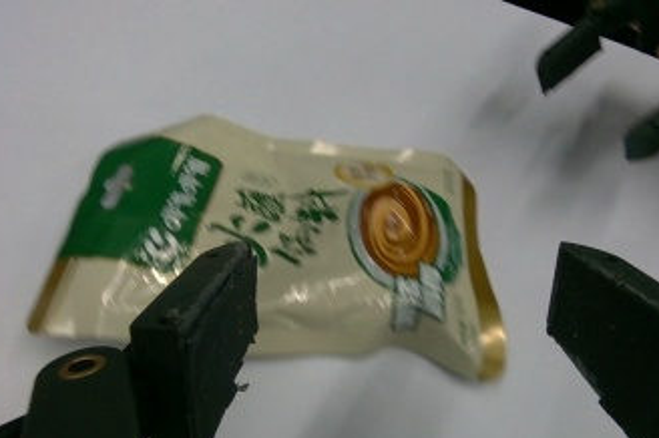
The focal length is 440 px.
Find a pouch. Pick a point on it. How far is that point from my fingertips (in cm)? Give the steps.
Where the fingertips would meet: at (402, 270), depth ≈ 11.4 cm
Pouch: at (272, 266), depth ≈ 18.5 cm
Forward = object depth - fingertip depth = 18.5 - 11.4 = 7.1 cm
Right of the fingertips ≈ -4.9 cm
Down from the fingertips ≈ 0.3 cm
Straight-line distance = √(forward² + right² + down²) = √(7.1² + (-4.9)² + 0.3²) = 8.6 cm
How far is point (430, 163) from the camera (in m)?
0.246
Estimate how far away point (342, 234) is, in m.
0.192
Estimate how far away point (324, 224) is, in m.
0.198
